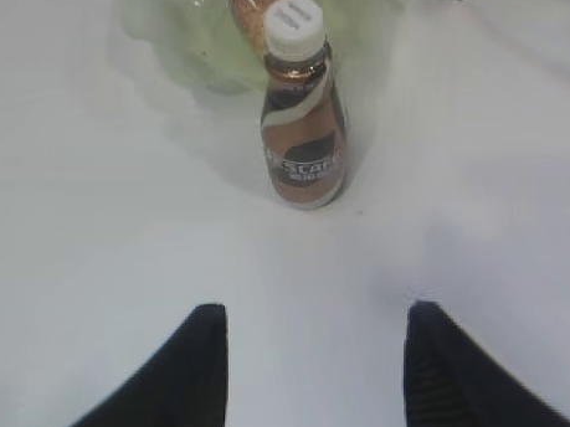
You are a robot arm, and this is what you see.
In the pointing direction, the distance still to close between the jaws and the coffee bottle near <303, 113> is 240 millimeters.
